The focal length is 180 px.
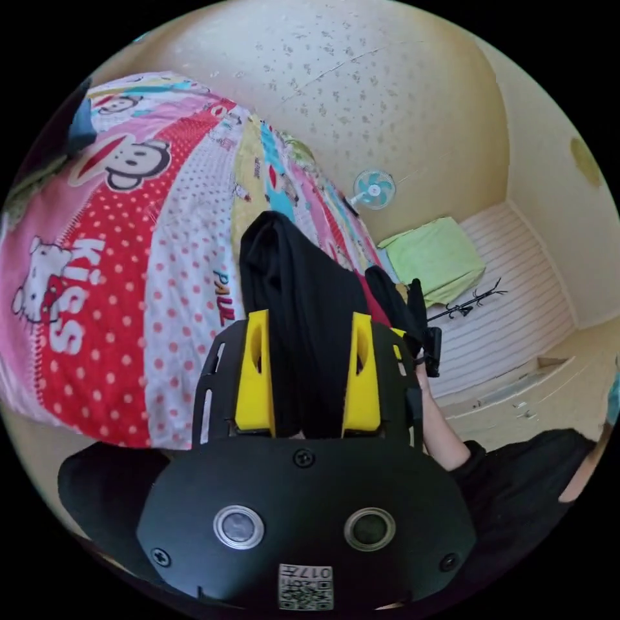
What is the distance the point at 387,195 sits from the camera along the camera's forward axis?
130.9cm

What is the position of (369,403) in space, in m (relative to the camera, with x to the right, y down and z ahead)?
(0.023, 0.036, 0.068)

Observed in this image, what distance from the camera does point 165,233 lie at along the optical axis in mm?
162

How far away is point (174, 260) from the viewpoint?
0.540ft

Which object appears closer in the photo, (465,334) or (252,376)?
(252,376)

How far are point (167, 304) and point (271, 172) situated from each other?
63.5 cm

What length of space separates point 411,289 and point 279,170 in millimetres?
838

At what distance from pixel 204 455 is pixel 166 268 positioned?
0.625 ft

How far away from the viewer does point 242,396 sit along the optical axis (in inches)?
2.70

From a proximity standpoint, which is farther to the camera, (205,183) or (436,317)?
(436,317)

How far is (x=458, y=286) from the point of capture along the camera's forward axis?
178.7cm

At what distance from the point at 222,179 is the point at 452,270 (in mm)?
2374

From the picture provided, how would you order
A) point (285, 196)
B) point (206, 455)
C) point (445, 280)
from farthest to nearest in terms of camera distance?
point (445, 280), point (285, 196), point (206, 455)

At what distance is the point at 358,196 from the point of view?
4.504 ft

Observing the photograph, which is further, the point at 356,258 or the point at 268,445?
the point at 356,258

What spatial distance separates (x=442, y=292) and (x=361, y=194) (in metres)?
1.478

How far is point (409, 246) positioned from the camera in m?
2.026

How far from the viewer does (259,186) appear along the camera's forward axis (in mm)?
414

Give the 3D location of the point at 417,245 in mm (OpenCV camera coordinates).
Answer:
(1316, -887, 1978)

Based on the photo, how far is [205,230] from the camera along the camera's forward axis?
217 millimetres

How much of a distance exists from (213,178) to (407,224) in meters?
2.367

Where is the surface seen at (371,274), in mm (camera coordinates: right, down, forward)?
(223, -159, 672)

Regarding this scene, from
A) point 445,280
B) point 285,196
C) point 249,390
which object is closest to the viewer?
point 249,390
